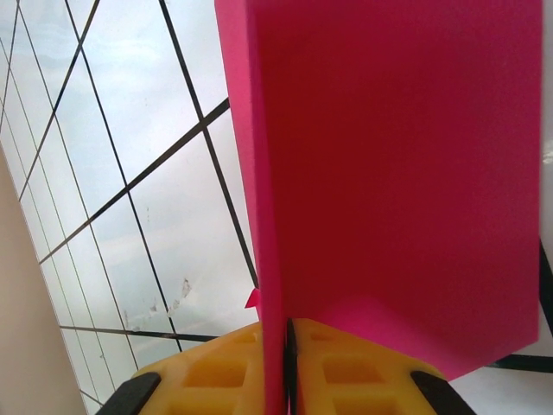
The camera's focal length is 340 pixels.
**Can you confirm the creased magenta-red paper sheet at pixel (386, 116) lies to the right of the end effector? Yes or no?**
yes

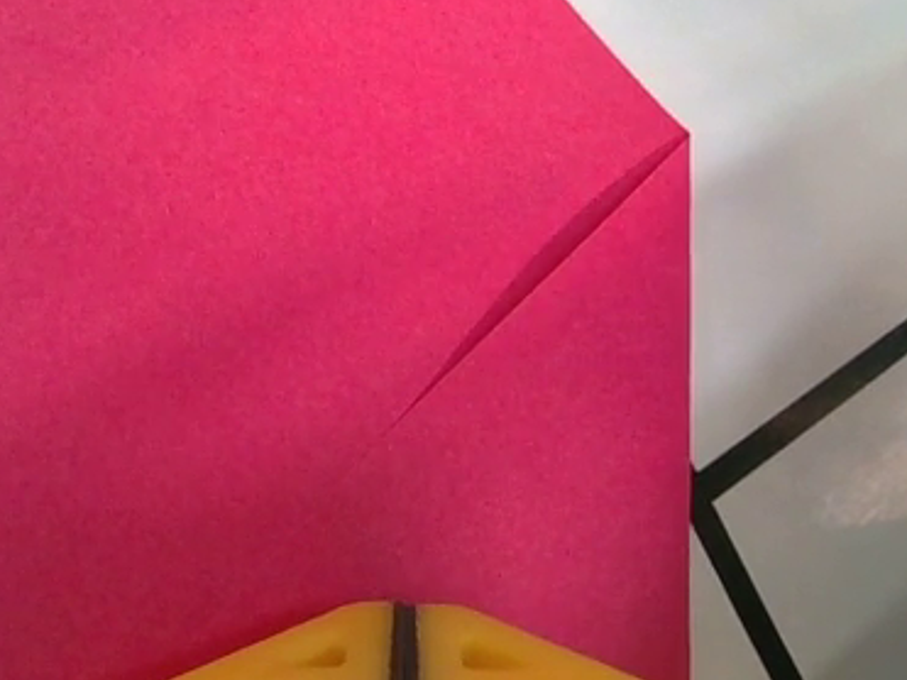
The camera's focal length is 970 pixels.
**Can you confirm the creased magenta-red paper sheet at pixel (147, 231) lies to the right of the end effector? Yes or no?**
no

